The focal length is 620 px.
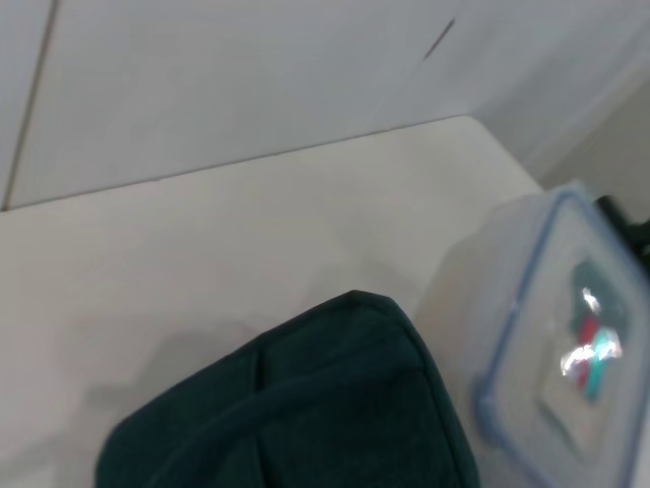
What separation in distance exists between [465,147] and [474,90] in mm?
69

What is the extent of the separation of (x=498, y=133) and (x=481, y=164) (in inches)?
10.27

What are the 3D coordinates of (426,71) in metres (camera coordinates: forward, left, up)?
(0.623, -0.107, 0.176)

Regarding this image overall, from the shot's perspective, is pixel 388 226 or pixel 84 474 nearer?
pixel 84 474

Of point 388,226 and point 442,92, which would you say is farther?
point 442,92

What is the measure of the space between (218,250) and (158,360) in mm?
107

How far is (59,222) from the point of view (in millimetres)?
414

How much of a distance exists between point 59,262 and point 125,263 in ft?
0.14

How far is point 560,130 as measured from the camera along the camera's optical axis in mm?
1279

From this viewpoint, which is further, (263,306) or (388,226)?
(388,226)

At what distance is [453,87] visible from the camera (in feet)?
2.32

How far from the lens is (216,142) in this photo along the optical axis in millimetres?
489

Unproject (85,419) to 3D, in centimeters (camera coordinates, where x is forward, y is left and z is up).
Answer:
(34.6, 12.9, -9.6)

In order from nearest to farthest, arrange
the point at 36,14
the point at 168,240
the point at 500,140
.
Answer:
the point at 36,14 < the point at 168,240 < the point at 500,140

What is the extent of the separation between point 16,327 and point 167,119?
0.540ft

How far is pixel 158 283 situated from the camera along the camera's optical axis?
42.5 centimetres

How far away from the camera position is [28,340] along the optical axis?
35.7 cm

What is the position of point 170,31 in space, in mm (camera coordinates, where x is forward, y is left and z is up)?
(358, 85, 124)

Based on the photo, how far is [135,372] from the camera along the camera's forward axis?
37.8 centimetres

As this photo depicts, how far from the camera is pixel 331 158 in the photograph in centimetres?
61.1

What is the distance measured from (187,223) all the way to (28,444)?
19.5cm

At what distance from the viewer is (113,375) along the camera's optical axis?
1.211 feet

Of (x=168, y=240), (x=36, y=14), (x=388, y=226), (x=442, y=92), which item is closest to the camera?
(x=36, y=14)
